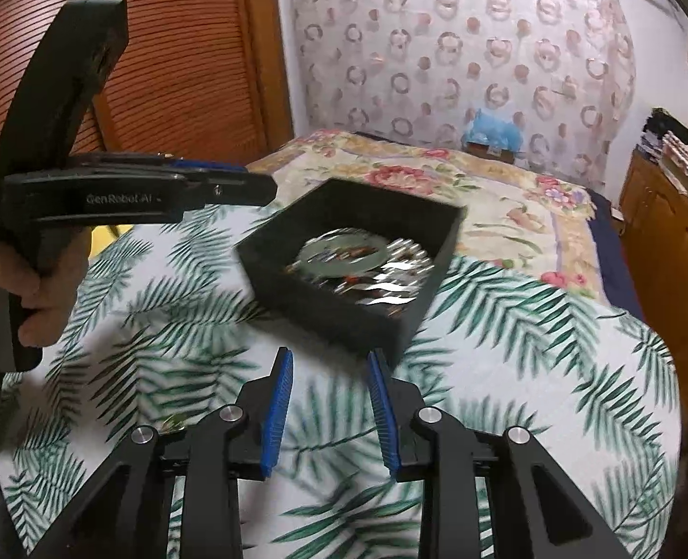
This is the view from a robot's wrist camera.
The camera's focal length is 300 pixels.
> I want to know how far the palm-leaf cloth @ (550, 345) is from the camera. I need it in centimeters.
18 cm
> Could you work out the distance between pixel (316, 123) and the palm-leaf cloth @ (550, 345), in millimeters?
2342 mm
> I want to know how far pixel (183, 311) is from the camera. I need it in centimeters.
23 cm
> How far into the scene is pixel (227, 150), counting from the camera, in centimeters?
110 cm
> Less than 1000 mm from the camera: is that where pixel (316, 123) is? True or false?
false
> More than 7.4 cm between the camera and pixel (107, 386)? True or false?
true
